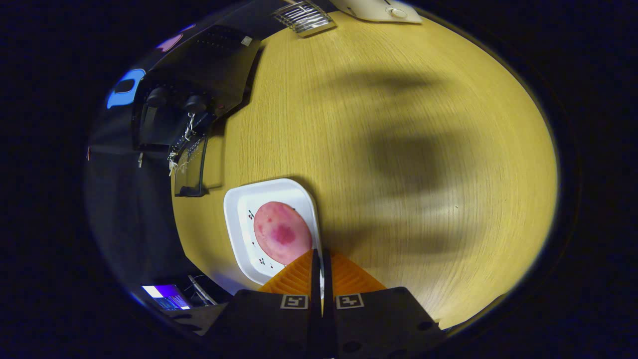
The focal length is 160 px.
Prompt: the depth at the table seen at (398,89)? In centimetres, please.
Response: 11.9 centimetres

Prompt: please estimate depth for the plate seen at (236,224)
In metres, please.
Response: 0.211 metres

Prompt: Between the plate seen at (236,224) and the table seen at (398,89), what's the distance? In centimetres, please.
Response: 28.0 centimetres

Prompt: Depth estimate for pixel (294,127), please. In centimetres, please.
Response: 17.2 centimetres

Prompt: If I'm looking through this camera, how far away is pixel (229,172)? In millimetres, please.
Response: 230 millimetres

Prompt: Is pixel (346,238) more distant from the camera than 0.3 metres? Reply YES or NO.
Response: NO

